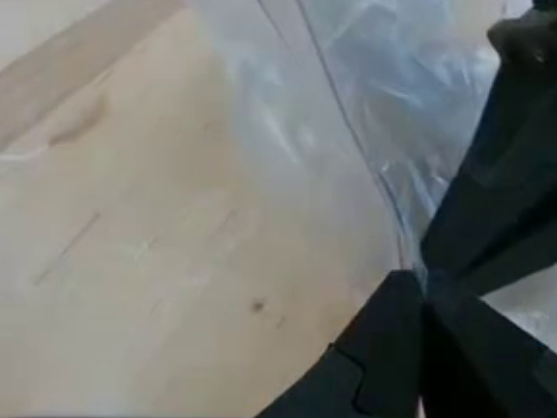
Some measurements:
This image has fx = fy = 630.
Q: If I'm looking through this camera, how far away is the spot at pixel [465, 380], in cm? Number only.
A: 6.8
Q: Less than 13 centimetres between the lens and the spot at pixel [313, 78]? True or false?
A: false
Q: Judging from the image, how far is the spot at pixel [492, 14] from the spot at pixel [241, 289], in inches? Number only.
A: 6.1
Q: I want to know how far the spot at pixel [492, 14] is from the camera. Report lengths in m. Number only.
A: 0.234
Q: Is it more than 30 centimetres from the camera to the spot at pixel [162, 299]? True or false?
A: false
